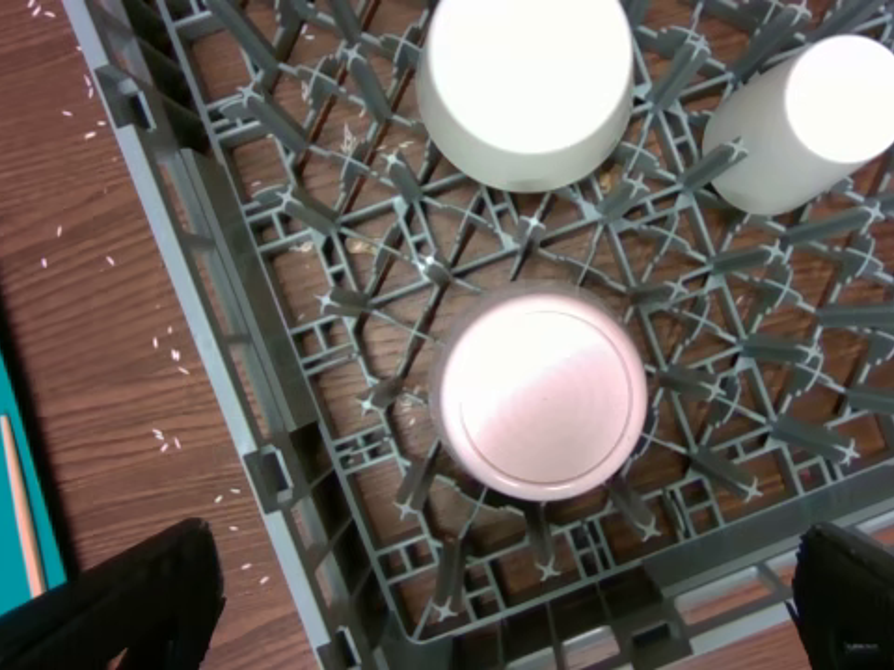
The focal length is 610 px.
Input: Were the small cup at [524, 82] swapped with the white cup at [814, 114], would the small cup at [524, 82] move toward the right side of the frame?
a: no
b: yes
Output: b
Input: If an object at the centre and the grey rack at [868, 335] were listed from right to left, would the grey rack at [868, 335] be listed after or before the centre object?
a: after
b: before
Output: b
Input: From the middle of the image, which direction, right or left, should a sideways sweep go so that it reaches the border having never met the white cup at [814, 114]?
a: right
b: left
Output: b
Input: For someone facing the lens head-on, which arm, left or right, would have to reach across their body to touch the grey rack at [868, 335]?
a: left
b: right
Output: b
